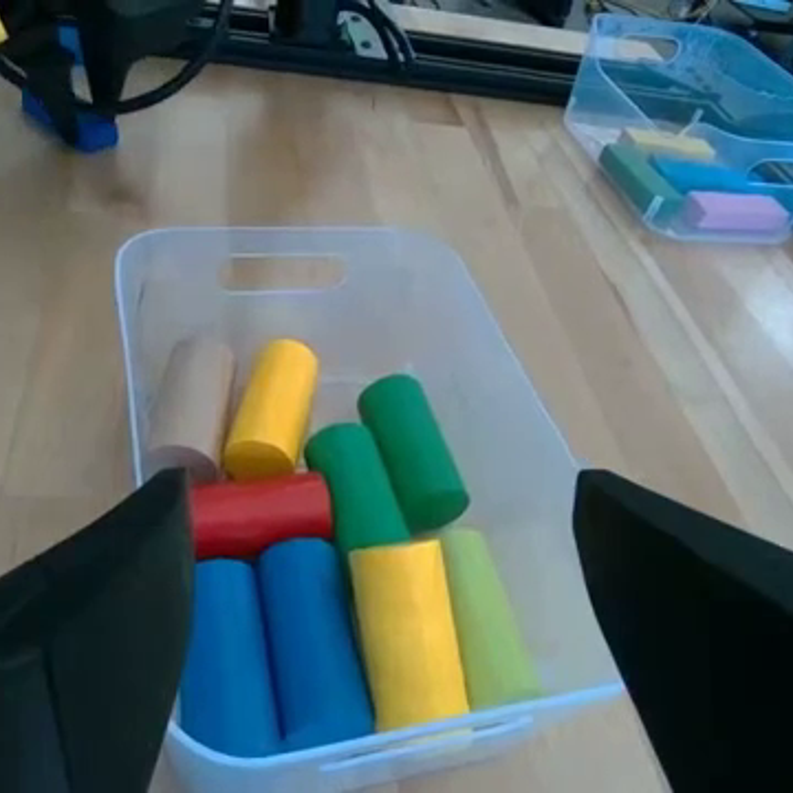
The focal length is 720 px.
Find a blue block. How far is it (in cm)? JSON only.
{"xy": [318, 675], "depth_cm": 21.8}
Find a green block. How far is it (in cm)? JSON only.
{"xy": [501, 675], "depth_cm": 22.8}
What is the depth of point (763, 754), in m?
0.066
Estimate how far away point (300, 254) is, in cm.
30.0
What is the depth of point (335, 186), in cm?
47.3
